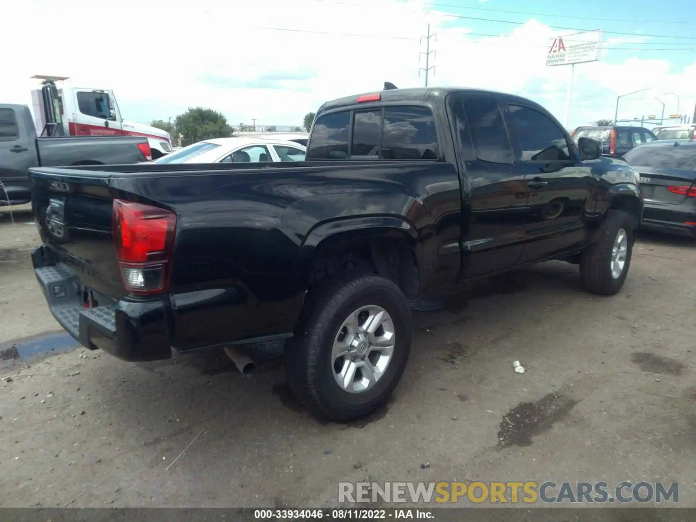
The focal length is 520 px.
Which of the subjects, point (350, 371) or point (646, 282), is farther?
point (646, 282)

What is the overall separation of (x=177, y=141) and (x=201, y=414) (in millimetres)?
44548

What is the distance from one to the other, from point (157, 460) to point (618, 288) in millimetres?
4725

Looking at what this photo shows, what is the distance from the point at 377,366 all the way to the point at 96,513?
1.62m

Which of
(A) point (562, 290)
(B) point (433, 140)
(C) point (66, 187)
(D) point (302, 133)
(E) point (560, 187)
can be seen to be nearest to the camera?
(C) point (66, 187)

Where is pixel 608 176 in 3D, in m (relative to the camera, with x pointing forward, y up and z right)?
(4.93, 0.81, 2.48)

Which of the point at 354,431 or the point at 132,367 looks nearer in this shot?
the point at 354,431

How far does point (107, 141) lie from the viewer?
32.3ft

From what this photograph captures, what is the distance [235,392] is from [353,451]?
1.00 m

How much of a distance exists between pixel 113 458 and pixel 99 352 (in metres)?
1.40

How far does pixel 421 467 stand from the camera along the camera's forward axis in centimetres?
269

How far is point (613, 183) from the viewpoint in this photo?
16.4 ft

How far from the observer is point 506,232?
155 inches

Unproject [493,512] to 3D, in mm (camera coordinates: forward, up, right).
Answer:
(2400, -1164, 677)

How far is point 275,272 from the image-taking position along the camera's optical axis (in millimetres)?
2590

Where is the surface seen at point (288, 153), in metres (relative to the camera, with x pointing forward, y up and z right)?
(8.23, 1.70, -0.94)

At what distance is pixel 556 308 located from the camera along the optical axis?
5.03 m

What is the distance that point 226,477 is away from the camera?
260 centimetres

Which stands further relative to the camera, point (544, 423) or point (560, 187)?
point (560, 187)

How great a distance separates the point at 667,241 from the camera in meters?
8.24

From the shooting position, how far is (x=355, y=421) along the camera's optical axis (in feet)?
10.1

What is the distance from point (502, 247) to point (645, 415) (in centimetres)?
145

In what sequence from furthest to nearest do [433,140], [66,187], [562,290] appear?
[562,290], [433,140], [66,187]
